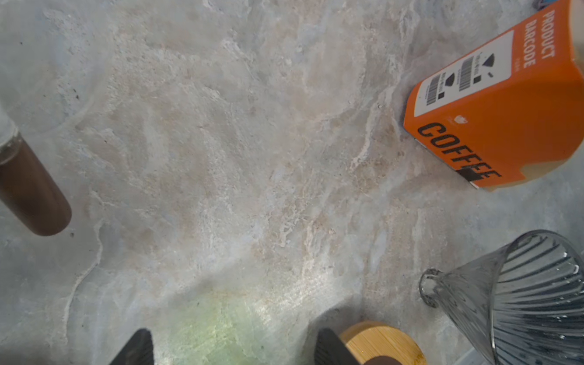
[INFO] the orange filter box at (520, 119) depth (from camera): 9.8 in
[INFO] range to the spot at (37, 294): 6.3 in
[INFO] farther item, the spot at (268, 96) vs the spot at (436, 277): The spot at (436, 277)
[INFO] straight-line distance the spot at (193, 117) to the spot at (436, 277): 9.9 in
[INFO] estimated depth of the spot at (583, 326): 10.1 in
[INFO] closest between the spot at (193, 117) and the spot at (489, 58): The spot at (193, 117)
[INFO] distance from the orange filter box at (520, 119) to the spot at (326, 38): 6.2 in
